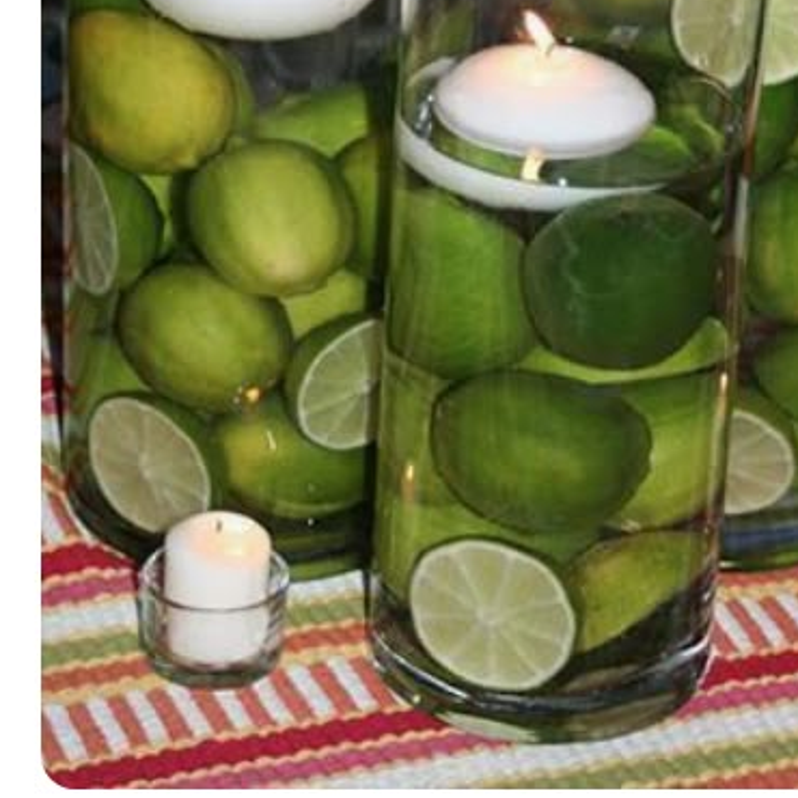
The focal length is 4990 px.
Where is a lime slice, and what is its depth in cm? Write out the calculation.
Location: (492, 613)
Edge pixels: (415, 568), (568, 661)
Span in pixels = √((568 − 415)² + (661 − 568)²) = 179 px
Real span ≈ 4.9 cm
Distance = focal length × real span ÷ span in pixels = 4990 × 4.9 ÷ 179 = 136.6 cm
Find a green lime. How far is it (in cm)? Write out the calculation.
Location: (540, 449)
Edge pixels: (432, 432), (648, 466)
Span in pixels = √((648 − 432)² + (466 − 432)²) = 219 px
Real span ≈ 5.8 cm
Distance = focal length × real span ÷ span in pixels = 4990 × 5.8 ÷ 219 = 132.2 cm
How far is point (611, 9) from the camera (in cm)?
132.8
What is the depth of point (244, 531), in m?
1.400
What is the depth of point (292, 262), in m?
1.383
